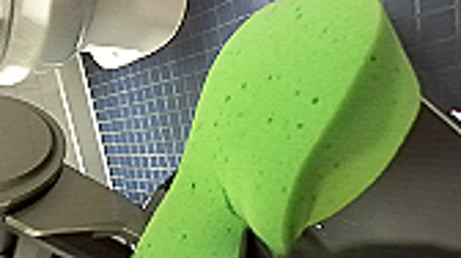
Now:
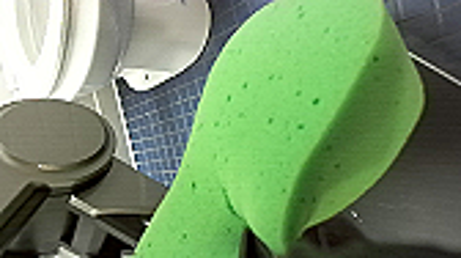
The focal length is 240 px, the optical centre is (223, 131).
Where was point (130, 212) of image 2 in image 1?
[80, 230]
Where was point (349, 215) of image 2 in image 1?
[314, 228]
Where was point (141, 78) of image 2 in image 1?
[109, 55]
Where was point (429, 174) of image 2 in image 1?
[394, 195]
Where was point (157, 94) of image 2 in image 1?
[127, 74]
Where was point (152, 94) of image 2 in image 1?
[122, 73]
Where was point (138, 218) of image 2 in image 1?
[90, 236]
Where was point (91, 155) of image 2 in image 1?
[34, 166]
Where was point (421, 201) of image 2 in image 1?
[383, 221]
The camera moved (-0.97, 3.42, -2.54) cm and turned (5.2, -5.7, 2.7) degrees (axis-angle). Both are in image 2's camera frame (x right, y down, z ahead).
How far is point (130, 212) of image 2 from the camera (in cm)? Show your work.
In image 1: (80, 230)
Lens distortion: small
With the camera's turn undone = (80, 230) rotated by (-5.2, 5.7, -2.7) degrees = (111, 257)
Disparity in y = 257 - 212 = 45 px
Pixels from centre = 257 - 131 = 126 px
Depth = (focal length * move down - pixels from centre * move ahead) / disparity = (240 * 3.42 - 126 * (-2.54)) / 45 = (820.8 - (-320.04)) / 45 = 1140.84 / 45 = 25.4 cm
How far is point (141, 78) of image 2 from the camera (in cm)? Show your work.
In image 1: (109, 55)
Lens distortion: small
With the camera's turn undone = (109, 55) rotated by (-5.2, 5.7, -2.7) degrees = (137, 85)
Disparity in y = 85 - 78 = 7 px, too small to triangulate
Depth by eye ~ 100.8 cm
